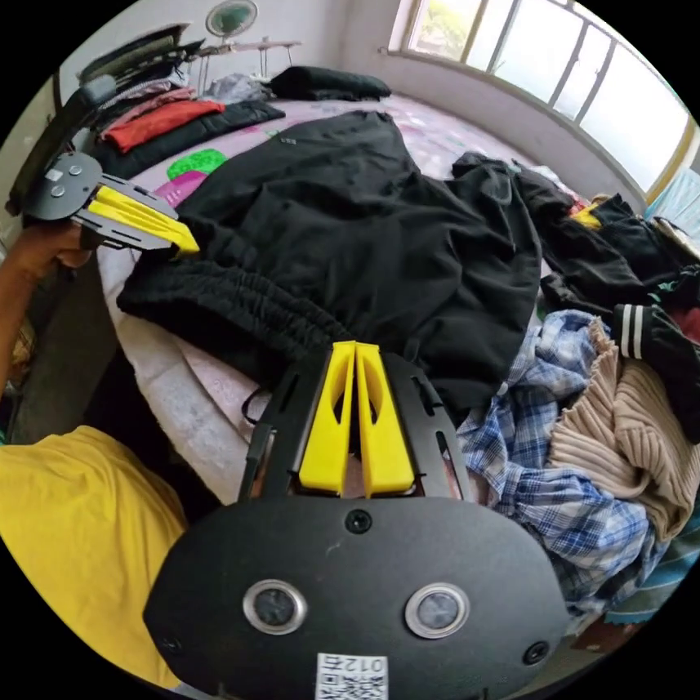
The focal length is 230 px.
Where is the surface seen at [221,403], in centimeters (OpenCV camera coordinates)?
(-11.4, 4.8, 18.2)

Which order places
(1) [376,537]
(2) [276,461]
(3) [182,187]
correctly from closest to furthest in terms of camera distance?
(1) [376,537]
(2) [276,461]
(3) [182,187]

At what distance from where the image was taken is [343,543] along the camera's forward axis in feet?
0.132

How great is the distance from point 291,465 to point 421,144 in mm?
857

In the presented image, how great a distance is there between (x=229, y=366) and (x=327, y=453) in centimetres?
16.7

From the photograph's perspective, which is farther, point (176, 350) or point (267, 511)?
point (176, 350)

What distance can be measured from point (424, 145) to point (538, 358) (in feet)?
2.399

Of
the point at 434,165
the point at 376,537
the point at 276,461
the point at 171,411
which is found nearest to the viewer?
the point at 376,537

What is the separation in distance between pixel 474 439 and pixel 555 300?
303 millimetres

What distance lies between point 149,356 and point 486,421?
0.350 meters

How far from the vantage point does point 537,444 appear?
6.80 inches

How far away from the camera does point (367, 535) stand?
42 mm

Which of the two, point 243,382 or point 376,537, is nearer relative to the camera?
point 376,537

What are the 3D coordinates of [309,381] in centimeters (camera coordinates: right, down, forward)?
(-1.6, 1.2, 9.1)

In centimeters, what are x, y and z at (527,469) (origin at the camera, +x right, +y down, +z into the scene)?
(16.9, 11.6, 16.3)

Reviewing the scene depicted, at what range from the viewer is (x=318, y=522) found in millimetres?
44

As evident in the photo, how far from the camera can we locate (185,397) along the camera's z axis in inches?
7.09

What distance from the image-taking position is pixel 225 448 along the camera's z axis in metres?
0.171

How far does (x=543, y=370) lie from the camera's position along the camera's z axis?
7.60 inches

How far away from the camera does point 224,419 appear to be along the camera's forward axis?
0.179 meters

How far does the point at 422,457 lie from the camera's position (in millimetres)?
64

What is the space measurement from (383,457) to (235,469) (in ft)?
0.534

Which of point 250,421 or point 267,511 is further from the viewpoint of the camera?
point 250,421
